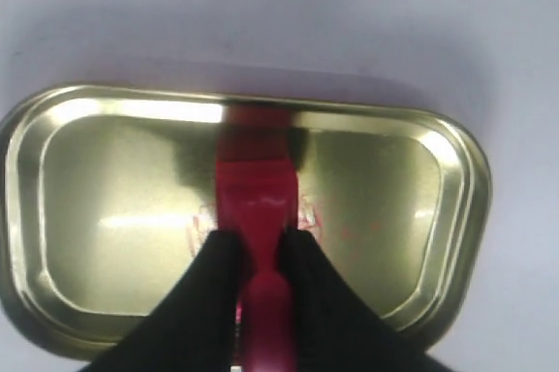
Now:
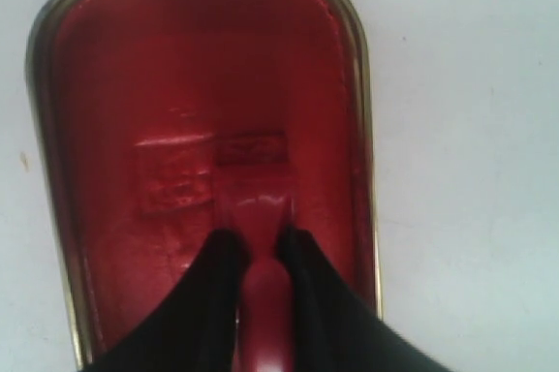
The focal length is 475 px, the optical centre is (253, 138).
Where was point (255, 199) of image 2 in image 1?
moved
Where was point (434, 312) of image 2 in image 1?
out of view
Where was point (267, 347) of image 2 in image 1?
moved
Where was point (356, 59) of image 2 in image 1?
out of view
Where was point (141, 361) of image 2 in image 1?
on the gripper
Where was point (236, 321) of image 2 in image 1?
on the gripper
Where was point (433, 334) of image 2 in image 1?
out of view
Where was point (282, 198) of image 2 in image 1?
moved
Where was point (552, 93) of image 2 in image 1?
out of view
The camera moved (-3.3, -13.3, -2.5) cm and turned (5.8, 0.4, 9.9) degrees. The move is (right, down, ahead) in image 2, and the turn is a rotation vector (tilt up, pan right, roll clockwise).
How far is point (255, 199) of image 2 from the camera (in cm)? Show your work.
Match in image 1: it moved, so can't triangulate
Depth ≈ 10.9 cm
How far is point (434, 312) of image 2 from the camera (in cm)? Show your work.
Match in image 1: out of view, so can't triangulate
Depth ≈ 14.3 cm
